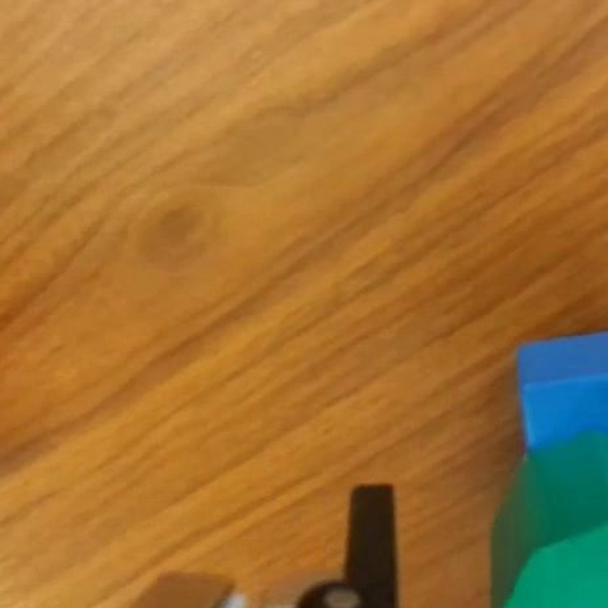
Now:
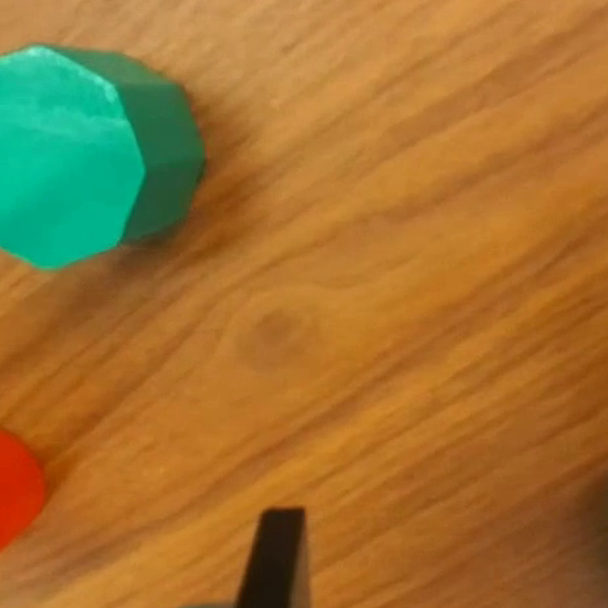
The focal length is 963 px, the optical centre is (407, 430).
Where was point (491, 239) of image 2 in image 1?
[386, 134]
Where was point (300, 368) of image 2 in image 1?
[204, 266]
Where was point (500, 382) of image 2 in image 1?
[400, 279]
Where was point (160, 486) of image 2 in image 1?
[73, 386]
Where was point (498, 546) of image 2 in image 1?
[403, 442]
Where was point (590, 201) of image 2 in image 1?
[480, 95]
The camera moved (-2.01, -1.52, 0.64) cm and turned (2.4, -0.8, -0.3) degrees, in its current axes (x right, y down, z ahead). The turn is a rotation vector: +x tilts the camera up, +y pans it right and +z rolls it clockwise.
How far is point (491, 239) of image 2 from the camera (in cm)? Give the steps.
Same point in image 1: (386, 134)
Lens distortion: small
With the camera's turn undone = (386, 134) rotated by (-2.4, 0.8, 0.3) degrees = (401, 178)
Shift in x = 401 - 491 = -90 px
Pixels from centre = 401 - 407 = -6 px
Depth = (focal length × move right - pixels from centre × move ahead) / shift = (963 × (-2.01) - (-6) × 0.64) / (-90) = (-1935.63 - (-3.84)) / (-90) = -1931.79 / (-90) = 21.5 cm
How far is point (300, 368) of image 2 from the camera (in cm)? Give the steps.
Same point in image 1: (204, 266)
Lens distortion: small
With the camera's turn undone = (204, 266) rotated by (-2.4, 0.8, 0.3) degrees = (220, 307)
Shift in x = 220 - 300 = -80 px
Pixels from centre = 220 - 407 = -187 px
Depth = (focal length × move right - pixels from centre × move ahead) / shift = (963 × (-2.01) - (-187) × 0.64) / (-80) = (-1935.63 - (-119.68)) / (-80) = -1815.95 / (-80) = 22.7 cm
